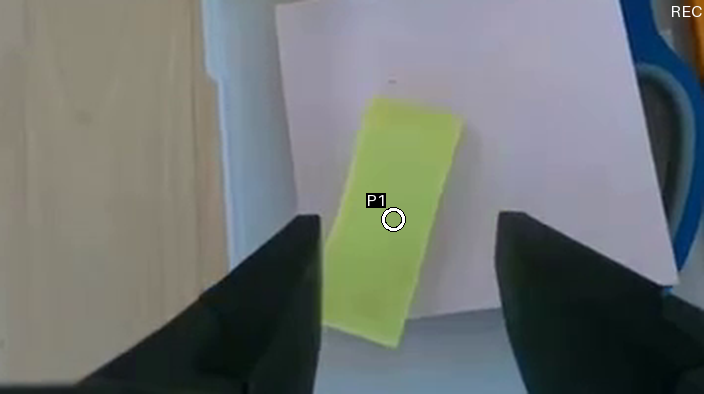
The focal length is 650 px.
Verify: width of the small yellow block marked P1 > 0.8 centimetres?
yep
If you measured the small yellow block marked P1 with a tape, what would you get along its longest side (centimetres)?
close to 4.9 centimetres
